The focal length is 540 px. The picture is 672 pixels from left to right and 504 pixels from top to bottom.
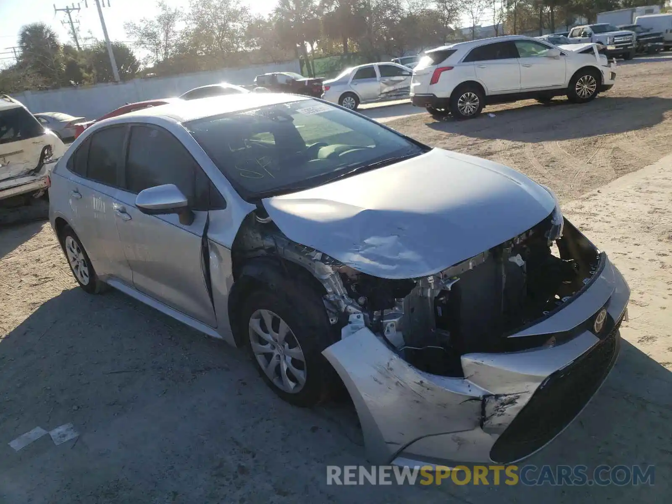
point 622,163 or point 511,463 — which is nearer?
point 511,463

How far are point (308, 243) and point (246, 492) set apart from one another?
49.9 inches

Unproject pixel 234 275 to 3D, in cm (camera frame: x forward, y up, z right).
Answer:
(319, -14, -60)

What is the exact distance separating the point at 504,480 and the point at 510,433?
1.21 feet

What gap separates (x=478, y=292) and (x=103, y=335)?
317 centimetres

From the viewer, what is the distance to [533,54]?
12.8m

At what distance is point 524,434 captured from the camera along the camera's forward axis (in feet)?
7.86

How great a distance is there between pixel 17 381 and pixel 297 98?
9.84 ft

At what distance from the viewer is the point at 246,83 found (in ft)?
123

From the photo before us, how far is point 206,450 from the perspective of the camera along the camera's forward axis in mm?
2998

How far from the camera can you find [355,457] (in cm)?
282

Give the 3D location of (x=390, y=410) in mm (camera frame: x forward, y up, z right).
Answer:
(2410, -707, 242)

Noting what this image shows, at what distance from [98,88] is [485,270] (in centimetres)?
3435

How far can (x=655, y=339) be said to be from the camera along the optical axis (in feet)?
11.2

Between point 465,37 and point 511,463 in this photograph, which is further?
point 465,37

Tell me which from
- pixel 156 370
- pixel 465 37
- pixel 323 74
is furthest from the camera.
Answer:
pixel 465 37

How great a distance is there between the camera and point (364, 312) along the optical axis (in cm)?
266

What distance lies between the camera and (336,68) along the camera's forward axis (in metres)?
43.5

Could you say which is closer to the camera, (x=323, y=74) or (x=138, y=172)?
(x=138, y=172)

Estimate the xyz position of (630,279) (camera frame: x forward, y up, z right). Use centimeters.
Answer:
(419, -21, 228)

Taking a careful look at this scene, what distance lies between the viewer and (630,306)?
3830 mm

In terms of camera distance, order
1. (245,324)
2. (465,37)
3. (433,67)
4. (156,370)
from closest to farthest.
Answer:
(245,324) < (156,370) < (433,67) < (465,37)

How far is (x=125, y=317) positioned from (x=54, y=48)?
1933 inches
